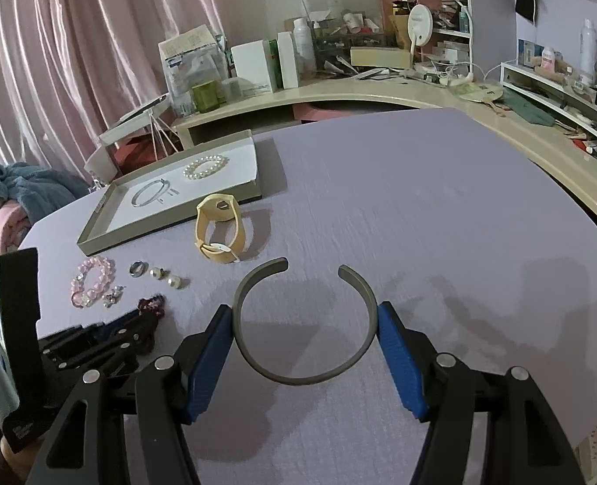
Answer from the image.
Prompt: Can you tell me which is farther away, the cluttered beige desk at (394, 95) or pixel (201, 39)?
Response: Pixel (201, 39)

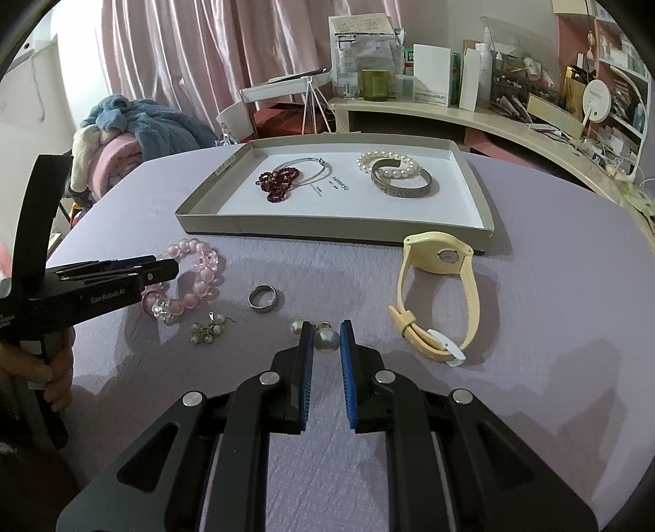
Prompt: Can you tell me which is farther away, the cream watch at (438, 295) or the metal cuff at (403, 189)?
Response: The metal cuff

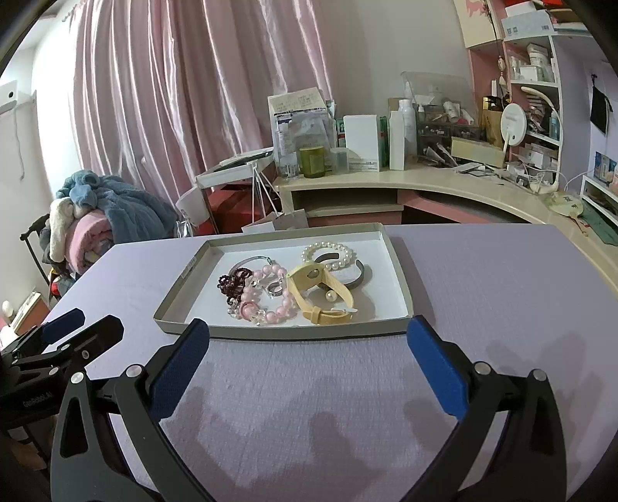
Prompt: Can you tell me which is farther away, the desk at (444, 185) or pixel (405, 289)?
Response: The desk at (444, 185)

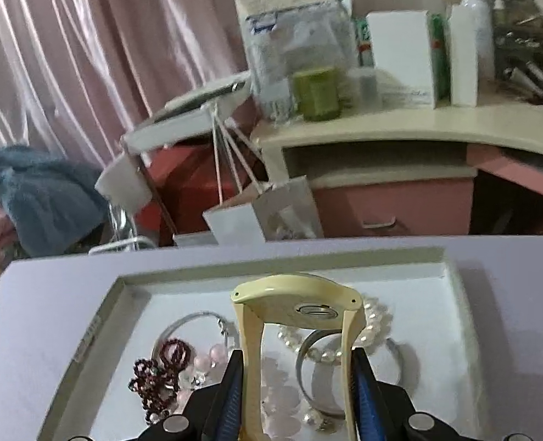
Prompt: Can you tell me which is farther away, the yellow watch at (300, 302) or pixel (76, 364)?
Response: Pixel (76, 364)

